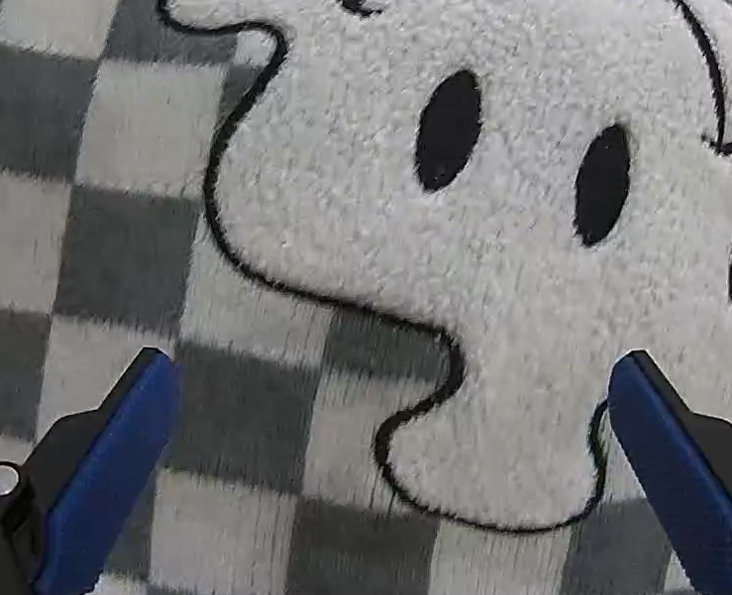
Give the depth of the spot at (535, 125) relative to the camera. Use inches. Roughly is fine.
I'd say 9 in.
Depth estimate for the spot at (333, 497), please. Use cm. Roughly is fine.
That's 24 cm.
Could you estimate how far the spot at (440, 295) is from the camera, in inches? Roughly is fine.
About 9 in.
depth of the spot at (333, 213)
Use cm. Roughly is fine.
The spot at (333, 213) sits about 23 cm away.
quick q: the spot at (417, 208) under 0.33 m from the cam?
yep
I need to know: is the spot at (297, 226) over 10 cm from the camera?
yep
